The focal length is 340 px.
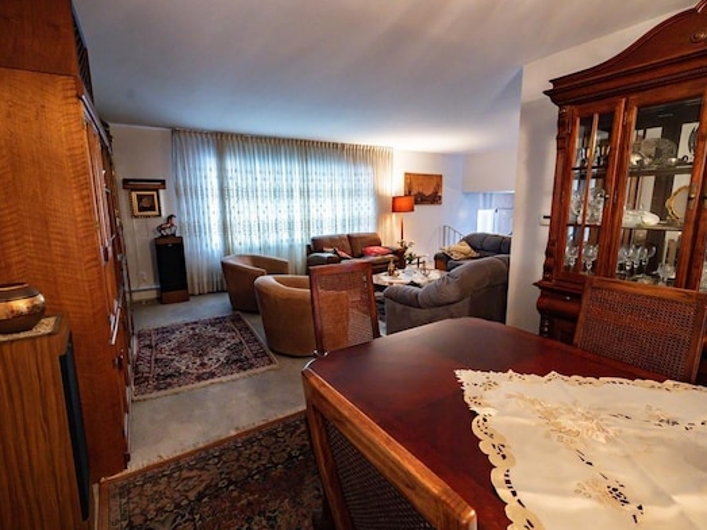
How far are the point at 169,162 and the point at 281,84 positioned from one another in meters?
2.71

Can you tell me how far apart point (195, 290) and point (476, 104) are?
448cm

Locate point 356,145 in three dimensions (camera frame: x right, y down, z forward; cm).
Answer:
(4, -221, 618)

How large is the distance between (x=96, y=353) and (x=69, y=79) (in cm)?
123

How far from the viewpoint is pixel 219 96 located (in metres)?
3.20

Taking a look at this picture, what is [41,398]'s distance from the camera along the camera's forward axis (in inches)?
45.9

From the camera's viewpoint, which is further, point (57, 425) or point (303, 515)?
point (303, 515)

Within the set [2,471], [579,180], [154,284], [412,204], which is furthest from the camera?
[412,204]

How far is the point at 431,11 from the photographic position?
182cm

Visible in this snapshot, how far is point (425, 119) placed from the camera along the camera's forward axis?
4.31m

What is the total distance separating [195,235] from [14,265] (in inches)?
147

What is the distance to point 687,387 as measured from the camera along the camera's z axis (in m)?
1.15

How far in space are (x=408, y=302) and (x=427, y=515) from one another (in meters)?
2.63

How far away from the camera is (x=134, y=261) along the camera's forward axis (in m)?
4.65

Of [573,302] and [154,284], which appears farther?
[154,284]

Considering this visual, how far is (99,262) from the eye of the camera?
1521 mm

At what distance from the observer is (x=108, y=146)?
9.30 feet

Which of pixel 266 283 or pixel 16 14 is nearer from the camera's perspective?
pixel 16 14

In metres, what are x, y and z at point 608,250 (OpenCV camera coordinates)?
(1.46, -0.09, 1.99)

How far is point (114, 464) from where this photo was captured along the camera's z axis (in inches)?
67.4

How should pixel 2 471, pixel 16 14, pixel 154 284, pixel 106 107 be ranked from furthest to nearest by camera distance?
pixel 154 284 > pixel 106 107 > pixel 16 14 > pixel 2 471

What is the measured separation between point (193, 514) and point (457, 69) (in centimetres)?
326

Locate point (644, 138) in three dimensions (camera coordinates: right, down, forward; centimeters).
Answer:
(160, -70, 191)
